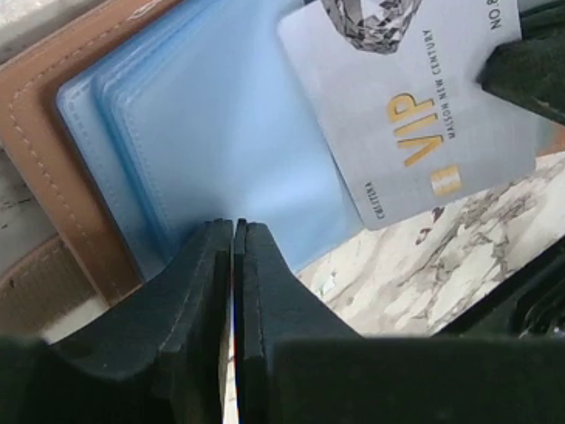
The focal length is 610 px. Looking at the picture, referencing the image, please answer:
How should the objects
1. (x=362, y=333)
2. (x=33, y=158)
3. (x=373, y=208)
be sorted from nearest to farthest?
(x=33, y=158) → (x=373, y=208) → (x=362, y=333)

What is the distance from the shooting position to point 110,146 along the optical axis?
11.0cm

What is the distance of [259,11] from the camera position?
12.4cm

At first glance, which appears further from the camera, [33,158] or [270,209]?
[270,209]

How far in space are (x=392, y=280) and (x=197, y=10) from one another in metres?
0.174

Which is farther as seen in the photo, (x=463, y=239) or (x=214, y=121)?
(x=463, y=239)

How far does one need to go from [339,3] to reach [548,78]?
0.056m

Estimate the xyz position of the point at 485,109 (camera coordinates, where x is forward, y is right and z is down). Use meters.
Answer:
(0.161, 0.054, -0.027)

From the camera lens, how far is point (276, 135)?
147mm

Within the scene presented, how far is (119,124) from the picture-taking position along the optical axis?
10.6 cm

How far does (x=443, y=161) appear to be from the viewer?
171mm

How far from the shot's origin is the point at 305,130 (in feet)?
0.503

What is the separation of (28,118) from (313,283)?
0.132m

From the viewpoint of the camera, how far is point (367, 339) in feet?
0.116

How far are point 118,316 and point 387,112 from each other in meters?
0.094

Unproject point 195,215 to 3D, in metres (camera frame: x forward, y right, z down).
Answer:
(0.139, -0.020, 0.001)

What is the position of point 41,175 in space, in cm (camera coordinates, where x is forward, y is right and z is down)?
(10.9, -4.4, -0.7)

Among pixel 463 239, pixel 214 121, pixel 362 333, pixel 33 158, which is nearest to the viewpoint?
pixel 33 158

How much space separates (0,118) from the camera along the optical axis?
9.9cm

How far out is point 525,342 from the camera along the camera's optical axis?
1.39 inches

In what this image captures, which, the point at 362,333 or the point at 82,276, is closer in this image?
the point at 82,276

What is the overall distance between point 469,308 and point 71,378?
355 millimetres

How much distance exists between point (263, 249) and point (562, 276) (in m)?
0.386
